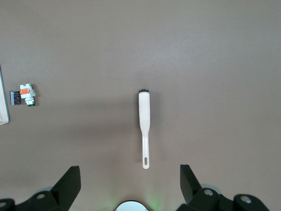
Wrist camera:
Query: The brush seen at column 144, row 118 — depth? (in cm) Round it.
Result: about 62 centimeters
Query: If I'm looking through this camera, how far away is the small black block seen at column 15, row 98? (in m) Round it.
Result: about 0.64 meters
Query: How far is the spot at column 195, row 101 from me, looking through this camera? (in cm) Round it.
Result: about 65 centimeters
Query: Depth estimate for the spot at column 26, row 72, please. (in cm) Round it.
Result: about 64 centimeters
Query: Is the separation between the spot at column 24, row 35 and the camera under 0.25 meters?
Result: no
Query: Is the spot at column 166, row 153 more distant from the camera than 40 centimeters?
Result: yes
